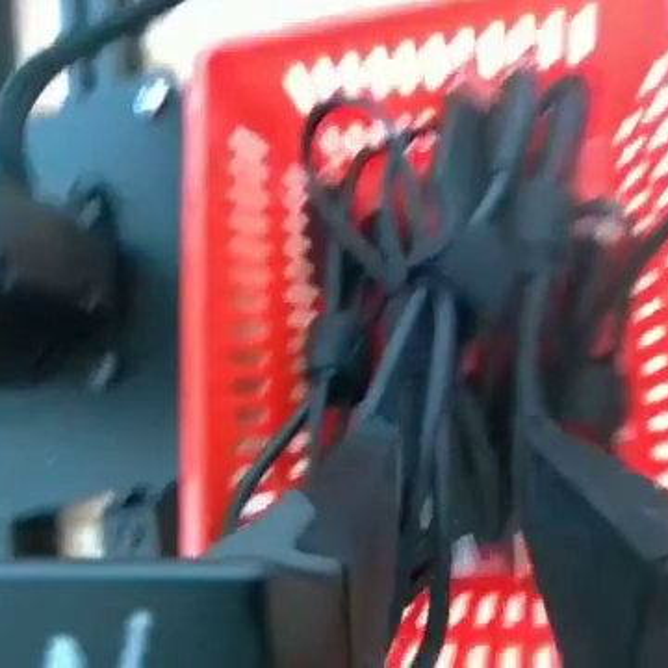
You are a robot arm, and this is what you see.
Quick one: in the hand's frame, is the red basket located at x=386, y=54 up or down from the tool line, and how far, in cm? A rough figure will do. 7 cm up
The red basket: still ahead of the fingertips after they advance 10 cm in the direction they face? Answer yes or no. no
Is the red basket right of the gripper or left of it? left
